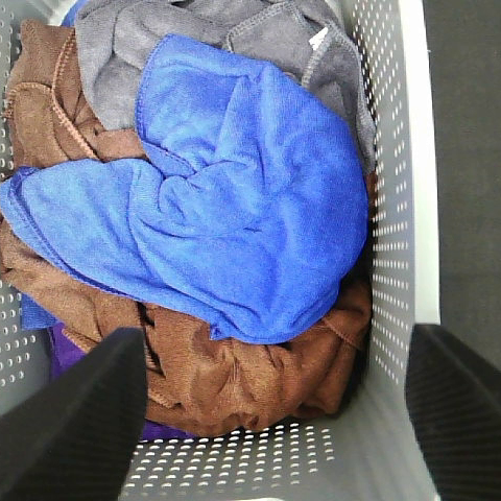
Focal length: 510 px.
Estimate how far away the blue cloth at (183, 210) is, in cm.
32.8
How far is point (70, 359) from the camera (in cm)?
36.5
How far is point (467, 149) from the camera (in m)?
0.400
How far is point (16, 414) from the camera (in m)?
0.081
